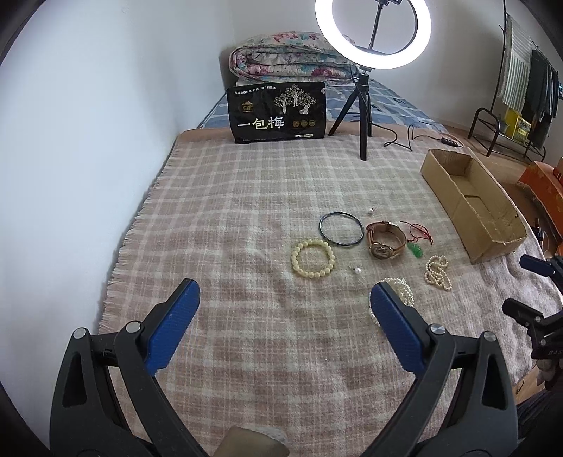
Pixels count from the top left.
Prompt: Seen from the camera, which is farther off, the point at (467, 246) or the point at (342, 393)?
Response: I think the point at (467, 246).

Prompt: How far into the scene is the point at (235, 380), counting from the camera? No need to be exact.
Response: It's roughly 0.18 meters from the lens.

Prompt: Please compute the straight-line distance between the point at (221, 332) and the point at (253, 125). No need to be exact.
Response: I get 0.44 meters.

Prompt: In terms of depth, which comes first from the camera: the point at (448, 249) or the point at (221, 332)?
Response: The point at (221, 332), it seems.

